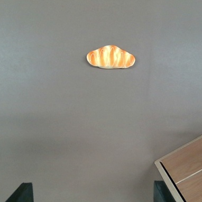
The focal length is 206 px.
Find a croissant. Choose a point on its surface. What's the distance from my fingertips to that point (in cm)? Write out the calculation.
Where the fingertips would meet: at (91, 175), depth ≈ 16.3 cm
Croissant: at (111, 58), depth ≈ 56.3 cm
Ahead = object depth − fingertip depth = 56.3 − 16.3 = 40.0 cm
Right of the fingertips ≈ 2.3 cm
Down from the fingertips ≈ -19.5 cm
Distance = √(ahead² + right² + down²) = √(40.0² + 2.3² + (-19.5)²) = 44.6 cm
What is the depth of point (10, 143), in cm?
62.7
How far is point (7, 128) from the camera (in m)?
0.621
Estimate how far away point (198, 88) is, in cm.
59.7
